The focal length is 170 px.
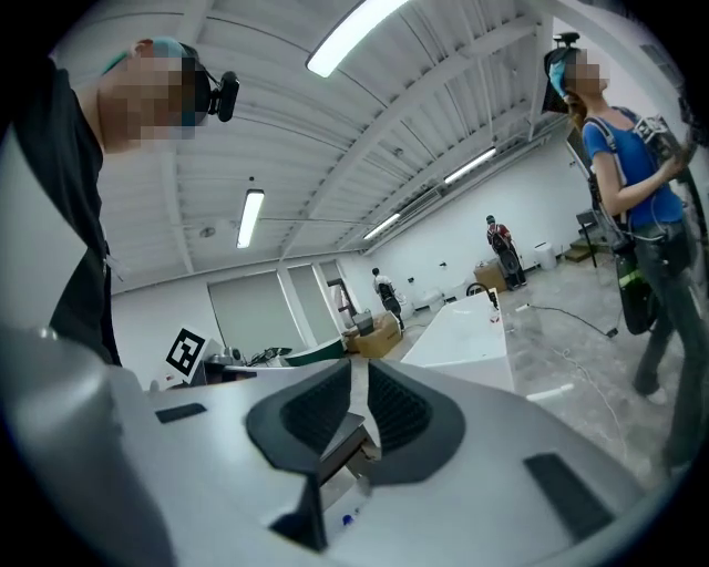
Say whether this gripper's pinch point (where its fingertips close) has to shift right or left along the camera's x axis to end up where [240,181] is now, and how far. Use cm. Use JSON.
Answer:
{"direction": "left", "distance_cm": 138.2}

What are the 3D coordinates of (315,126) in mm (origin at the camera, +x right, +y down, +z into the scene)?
(-465, -1591, 1365)

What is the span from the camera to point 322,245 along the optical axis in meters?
4.601

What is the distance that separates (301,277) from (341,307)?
1.481 meters

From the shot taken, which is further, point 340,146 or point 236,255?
point 236,255

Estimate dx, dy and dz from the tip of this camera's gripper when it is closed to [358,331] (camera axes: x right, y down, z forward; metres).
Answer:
(-0.021, 0.999, 3.165)

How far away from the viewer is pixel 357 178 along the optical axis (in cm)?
251.6

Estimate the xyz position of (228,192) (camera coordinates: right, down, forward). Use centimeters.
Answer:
(-158.9, -105.7, 159.9)

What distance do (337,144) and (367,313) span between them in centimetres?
281.6

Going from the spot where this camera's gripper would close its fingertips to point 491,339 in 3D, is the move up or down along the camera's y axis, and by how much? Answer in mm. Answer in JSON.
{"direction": "down", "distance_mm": 320}

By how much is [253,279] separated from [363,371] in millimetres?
3001

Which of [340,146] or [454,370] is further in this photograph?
[340,146]

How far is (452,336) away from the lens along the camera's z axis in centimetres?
189.4

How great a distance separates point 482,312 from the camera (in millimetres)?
1578

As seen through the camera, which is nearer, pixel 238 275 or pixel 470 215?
pixel 238 275

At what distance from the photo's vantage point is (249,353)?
278.4cm

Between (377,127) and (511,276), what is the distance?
3614 mm

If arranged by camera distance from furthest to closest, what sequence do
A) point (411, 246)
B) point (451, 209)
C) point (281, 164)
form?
point (411, 246) > point (451, 209) > point (281, 164)

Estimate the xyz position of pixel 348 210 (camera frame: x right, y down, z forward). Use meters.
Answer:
(-0.242, -1.453, 3.426)

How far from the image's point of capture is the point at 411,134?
189.7 centimetres

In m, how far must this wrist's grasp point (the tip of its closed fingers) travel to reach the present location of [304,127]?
2.090

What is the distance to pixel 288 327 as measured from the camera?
11.614ft

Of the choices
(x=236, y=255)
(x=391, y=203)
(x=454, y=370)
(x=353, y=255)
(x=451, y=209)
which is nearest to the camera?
(x=454, y=370)

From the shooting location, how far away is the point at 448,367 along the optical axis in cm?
87.8

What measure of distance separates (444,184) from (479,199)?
0.966m

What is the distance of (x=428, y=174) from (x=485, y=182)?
187.9 centimetres

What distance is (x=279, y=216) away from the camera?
8.486 feet
